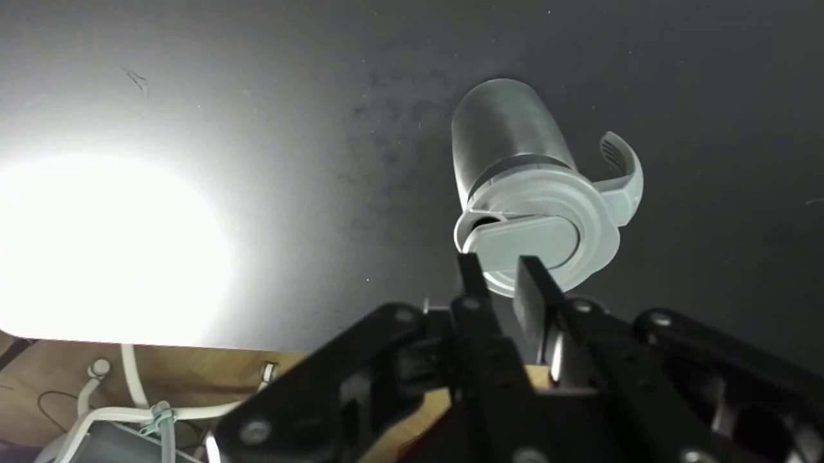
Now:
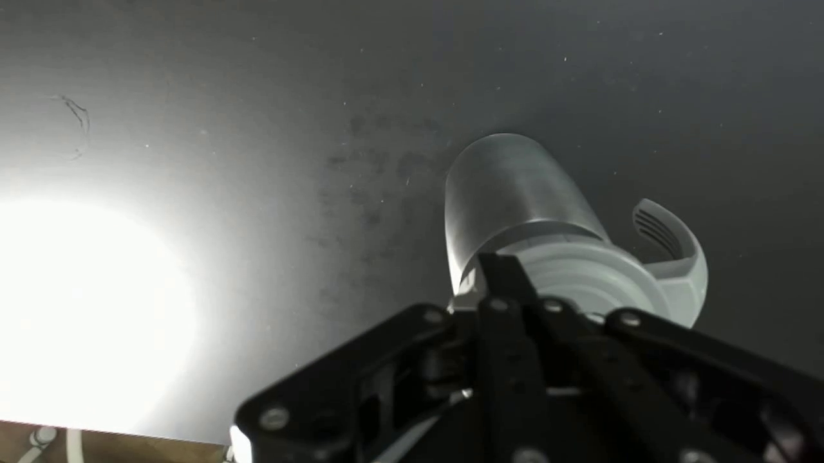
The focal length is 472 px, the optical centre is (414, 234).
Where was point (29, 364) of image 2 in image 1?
[115, 294]
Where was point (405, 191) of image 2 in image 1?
[418, 133]
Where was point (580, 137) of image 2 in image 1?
[563, 78]
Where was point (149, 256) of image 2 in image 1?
[207, 199]
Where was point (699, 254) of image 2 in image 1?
[636, 172]
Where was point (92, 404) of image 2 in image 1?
[169, 324]
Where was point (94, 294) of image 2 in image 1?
[164, 234]
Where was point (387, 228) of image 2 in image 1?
[405, 165]
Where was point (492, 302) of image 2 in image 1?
on the gripper
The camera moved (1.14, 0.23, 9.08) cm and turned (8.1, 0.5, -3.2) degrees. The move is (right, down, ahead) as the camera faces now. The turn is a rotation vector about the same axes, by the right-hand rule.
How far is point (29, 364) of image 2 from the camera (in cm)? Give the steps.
In image 1: (115, 294)
Lens distortion: small
Without the rotation = (115, 294) rotated by (-8.1, -0.5, 3.2) degrees = (96, 346)
Parallax in x = 96 - 29 = 67 px
Pixels from centre = 96 - 414 = -318 px
Depth = (focal length * move right - pixels from centre * move ahead) / parallax = (472 * 1.14 - (-318) * 9.08) / 67 = (538.08 - (-2887.44)) / 67 = 3425.52 / 67 = 51.1 cm
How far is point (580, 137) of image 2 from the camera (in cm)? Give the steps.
In image 1: (563, 78)
Lens distortion: small
Without the rotation = (563, 78) rotated by (-8.1, -0.5, 3.2) degrees = (560, 157)
Parallax in x = 560 - 580 = -20 px
Pixels from centre = 560 - 414 = 146 px
Depth = (focal length * move right - pixels from centre * move ahead) / parallax = (472 * 1.14 - 146 * 9.08) / (-20) = (538.08 - 1325.68) / (-20) = -787.6 / (-20) = 39.4 cm
